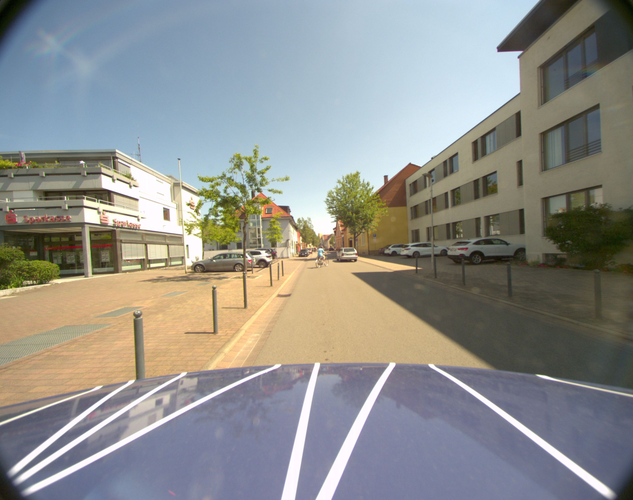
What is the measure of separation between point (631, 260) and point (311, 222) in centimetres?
3963

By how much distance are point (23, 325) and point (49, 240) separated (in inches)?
659

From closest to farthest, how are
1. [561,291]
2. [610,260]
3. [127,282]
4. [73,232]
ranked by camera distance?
[561,291]
[610,260]
[127,282]
[73,232]

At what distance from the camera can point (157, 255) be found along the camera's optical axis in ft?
67.2

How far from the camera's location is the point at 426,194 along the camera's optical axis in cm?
2725

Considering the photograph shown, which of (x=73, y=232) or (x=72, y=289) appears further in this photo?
(x=73, y=232)

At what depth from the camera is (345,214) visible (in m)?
28.3

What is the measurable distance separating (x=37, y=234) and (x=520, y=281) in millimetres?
28126

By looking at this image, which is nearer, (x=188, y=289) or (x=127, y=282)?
(x=188, y=289)

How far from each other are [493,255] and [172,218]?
28546 millimetres

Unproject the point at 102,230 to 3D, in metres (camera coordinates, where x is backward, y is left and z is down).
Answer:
(-15.47, 14.99, -1.53)

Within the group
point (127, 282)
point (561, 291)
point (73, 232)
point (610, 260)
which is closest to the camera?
point (561, 291)

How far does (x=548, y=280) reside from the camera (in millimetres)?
8079

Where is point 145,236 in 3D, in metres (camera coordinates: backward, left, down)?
(-19.24, 14.87, -1.34)

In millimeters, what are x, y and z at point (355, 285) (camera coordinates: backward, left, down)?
(-9362, -1599, 1388)

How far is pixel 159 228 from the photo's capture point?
2095cm

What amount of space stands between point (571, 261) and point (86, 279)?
2506cm

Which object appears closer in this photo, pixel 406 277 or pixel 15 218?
pixel 406 277

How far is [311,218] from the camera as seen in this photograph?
147ft

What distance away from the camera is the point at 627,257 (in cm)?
822

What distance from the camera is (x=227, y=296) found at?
27.1ft

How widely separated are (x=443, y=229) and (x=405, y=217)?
9.22 metres

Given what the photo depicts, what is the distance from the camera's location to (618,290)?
6.15m
